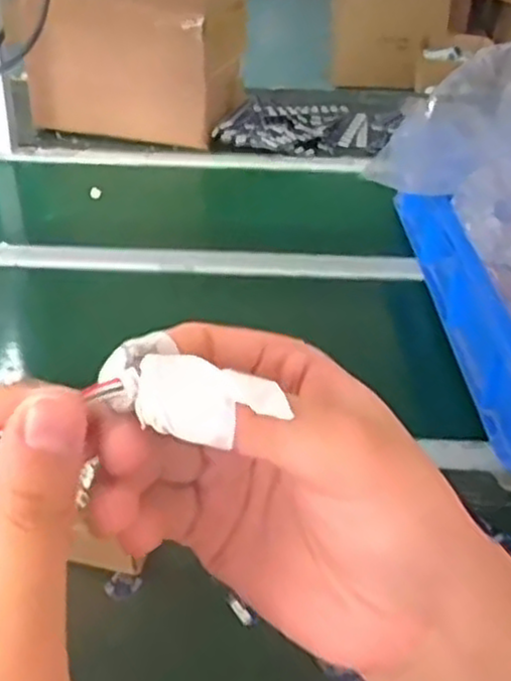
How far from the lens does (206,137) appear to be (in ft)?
4.350

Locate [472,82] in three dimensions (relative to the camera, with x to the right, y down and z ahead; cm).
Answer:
(25.2, -30.1, 85.1)

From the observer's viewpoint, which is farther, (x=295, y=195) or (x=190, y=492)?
(x=295, y=195)

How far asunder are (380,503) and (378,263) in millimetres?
841

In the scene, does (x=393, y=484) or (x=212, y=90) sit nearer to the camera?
(x=393, y=484)

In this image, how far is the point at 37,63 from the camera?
1.298m

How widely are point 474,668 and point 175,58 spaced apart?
3.915ft

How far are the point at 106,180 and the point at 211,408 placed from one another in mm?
1202

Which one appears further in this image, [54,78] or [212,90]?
[212,90]

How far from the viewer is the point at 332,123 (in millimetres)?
1407

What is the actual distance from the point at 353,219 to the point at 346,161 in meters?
0.123

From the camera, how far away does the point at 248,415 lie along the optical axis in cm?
18.7

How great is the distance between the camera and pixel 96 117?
1330 millimetres

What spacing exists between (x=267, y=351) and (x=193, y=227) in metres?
1.152

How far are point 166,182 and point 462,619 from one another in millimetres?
1169

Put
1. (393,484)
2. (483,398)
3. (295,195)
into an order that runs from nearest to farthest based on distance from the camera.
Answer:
(393,484) < (483,398) < (295,195)

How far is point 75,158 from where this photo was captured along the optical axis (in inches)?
51.50

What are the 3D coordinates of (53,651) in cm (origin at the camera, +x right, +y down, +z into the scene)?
(-4.3, 6.5, 17.0)

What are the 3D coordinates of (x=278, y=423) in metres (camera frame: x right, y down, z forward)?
(0.005, 0.019, 0.188)

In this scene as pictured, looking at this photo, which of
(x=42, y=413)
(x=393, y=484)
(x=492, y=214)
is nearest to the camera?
(x=42, y=413)

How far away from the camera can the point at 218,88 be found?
1.474m

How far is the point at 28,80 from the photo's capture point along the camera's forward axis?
52.04 inches

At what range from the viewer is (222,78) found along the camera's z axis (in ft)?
4.861
